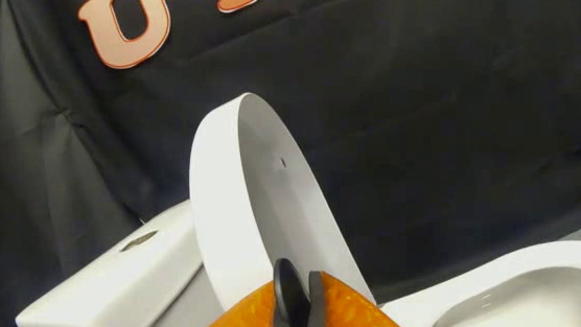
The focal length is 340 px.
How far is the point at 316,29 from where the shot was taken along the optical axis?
2.835ft

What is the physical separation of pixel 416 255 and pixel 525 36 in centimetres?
89.3

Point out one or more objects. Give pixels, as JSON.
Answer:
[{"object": "white toilet lid", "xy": [253, 201]}, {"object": "white tank", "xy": [112, 295]}, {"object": "open bowl", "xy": [519, 321]}]

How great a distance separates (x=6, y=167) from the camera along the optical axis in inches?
30.83

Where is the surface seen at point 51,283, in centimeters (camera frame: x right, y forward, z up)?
(-72.9, 80.1, -43.6)

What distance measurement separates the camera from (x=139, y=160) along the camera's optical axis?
1.044 metres

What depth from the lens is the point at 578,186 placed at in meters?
0.930

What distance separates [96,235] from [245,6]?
0.952 m

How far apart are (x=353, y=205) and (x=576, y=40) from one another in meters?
1.021

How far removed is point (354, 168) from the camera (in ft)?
3.181

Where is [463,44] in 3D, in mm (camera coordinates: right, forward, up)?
(504, 851, 392)

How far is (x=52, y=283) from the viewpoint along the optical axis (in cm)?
80.5

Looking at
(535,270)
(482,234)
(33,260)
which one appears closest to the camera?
(535,270)

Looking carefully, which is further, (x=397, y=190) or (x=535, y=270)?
(x=397, y=190)

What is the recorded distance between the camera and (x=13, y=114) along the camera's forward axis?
83.8 centimetres

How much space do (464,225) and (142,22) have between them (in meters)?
1.249

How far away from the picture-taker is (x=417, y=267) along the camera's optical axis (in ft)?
3.471

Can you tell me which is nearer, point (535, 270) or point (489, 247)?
point (535, 270)
